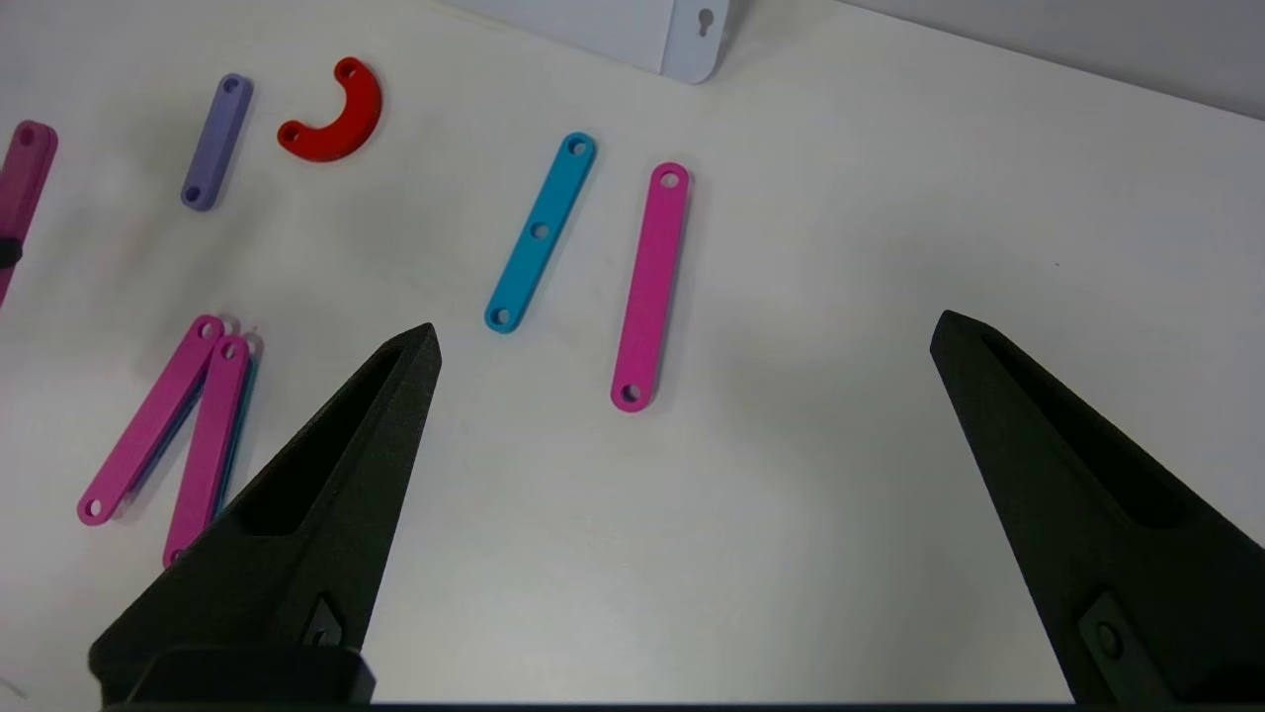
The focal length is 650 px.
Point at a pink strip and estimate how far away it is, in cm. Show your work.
Pixel: (142, 438)
Edge pixels: (88, 524), (218, 319)
Apparent size = sqrt((218 - 88)**2 + (524 - 319)**2) = 243 px
Actual size ~ 13.1 cm
Depth = focal length * actual size / apparent size = 650 * 13.1 / 243 = 35.0 cm
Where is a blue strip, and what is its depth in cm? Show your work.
Pixel: (564, 181)
Edge pixels: (496, 330), (585, 135)
Apparent size = sqrt((585 - 496)**2 + (330 - 135)**2) = 214 px
Actual size ~ 12.0 cm
Depth = focal length * actual size / apparent size = 650 * 12.0 / 214 = 36.4 cm
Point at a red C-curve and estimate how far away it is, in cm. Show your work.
Pixel: (318, 144)
Edge pixels: (301, 158), (374, 76)
Apparent size = sqrt((374 - 301)**2 + (158 - 76)**2) = 110 px
Actual size ~ 6.5 cm
Depth = focal length * actual size / apparent size = 650 * 6.5 / 110 = 38.4 cm
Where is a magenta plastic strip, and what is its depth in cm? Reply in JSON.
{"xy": [230, 357], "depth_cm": 35.3}
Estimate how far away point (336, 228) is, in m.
0.373
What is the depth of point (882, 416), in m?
0.314
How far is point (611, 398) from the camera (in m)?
0.321
